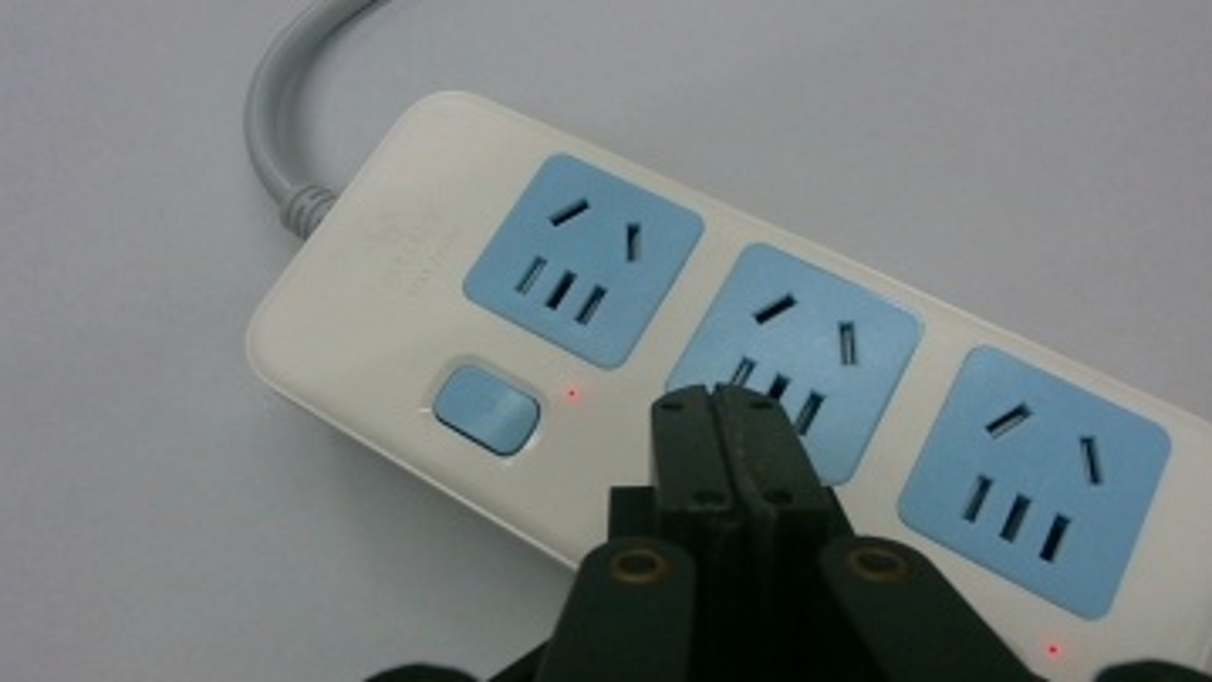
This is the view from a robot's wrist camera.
The camera sees the blue switch at a depth of five inches.
In camera coordinates, the power strip has a depth of five inches.
